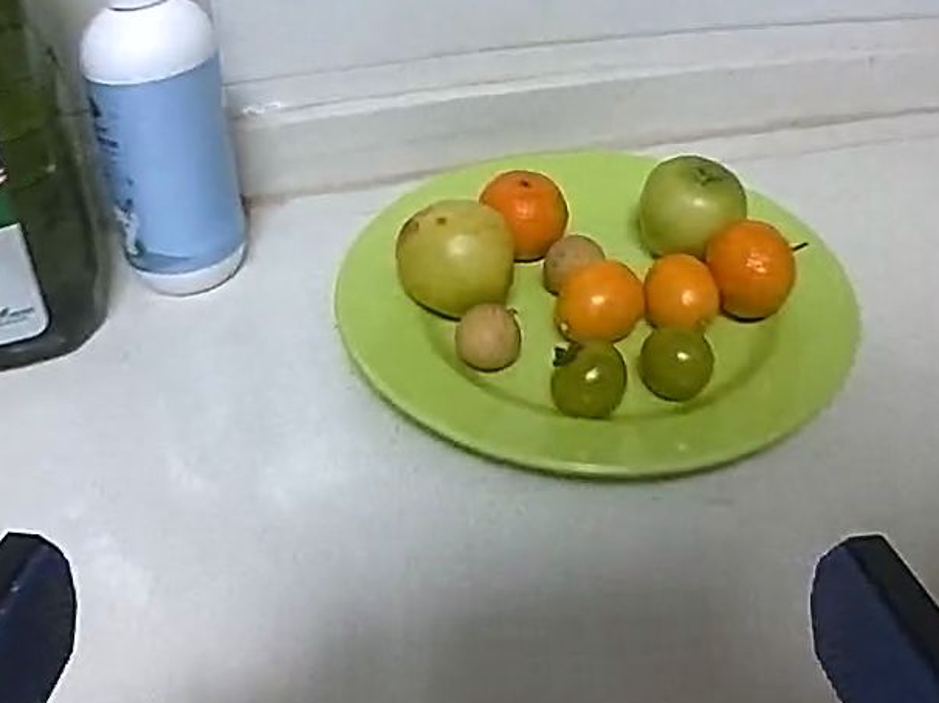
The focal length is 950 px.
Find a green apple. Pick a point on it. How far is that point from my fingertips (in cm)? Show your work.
Where the fingertips would meet: pixel (440, 527), depth ≈ 13.1 cm
Green apple: pixel (691, 205), depth ≈ 40.3 cm
Ahead = object depth - fingertip depth = 40.3 - 13.1 = 27.2 cm
Right of the fingertips ≈ 10.8 cm
Down from the fingertips ≈ -6.7 cm
Total distance = sqrt(ahead^2 + right^2 + down^2) = sqrt(27.2^2 + 10.8^2 + (-6.7)^2) = 30.0 cm
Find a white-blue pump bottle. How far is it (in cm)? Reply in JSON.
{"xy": [160, 143], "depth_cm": 38.3}
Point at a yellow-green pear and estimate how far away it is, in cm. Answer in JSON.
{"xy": [456, 254], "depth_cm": 37.8}
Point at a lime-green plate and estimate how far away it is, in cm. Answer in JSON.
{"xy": [808, 366], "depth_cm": 35.4}
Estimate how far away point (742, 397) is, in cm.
34.6
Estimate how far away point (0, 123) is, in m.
0.332
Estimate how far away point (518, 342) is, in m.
0.372
